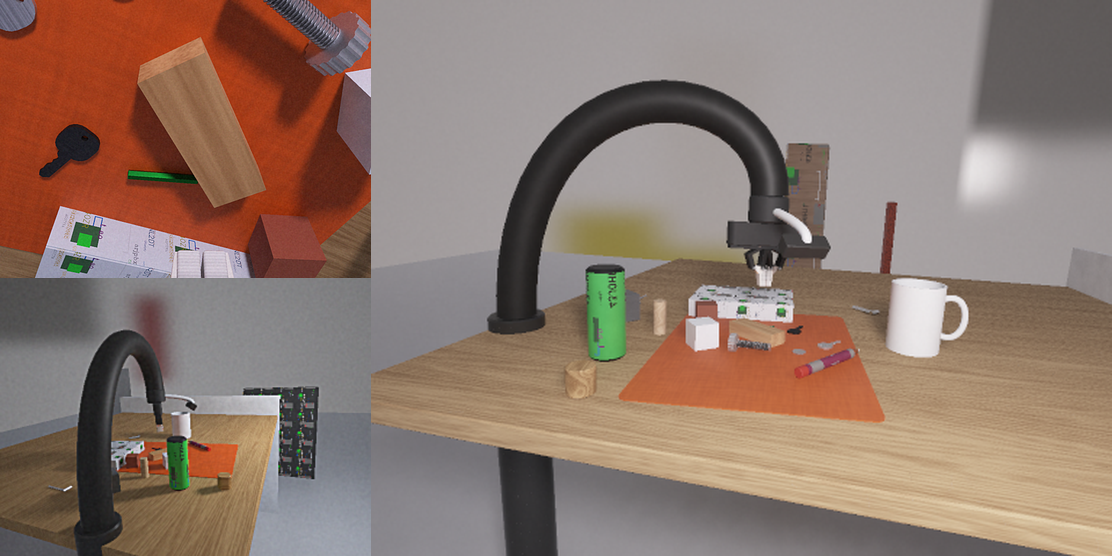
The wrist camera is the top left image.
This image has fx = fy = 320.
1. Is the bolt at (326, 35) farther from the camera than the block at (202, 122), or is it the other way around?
the block
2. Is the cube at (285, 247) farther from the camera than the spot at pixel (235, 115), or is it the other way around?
the cube at (285, 247)
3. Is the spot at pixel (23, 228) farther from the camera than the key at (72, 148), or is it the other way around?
the spot at pixel (23, 228)
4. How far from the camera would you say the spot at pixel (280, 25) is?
16 cm
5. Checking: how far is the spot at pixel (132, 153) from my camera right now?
20 cm
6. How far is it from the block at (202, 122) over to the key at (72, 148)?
8 cm
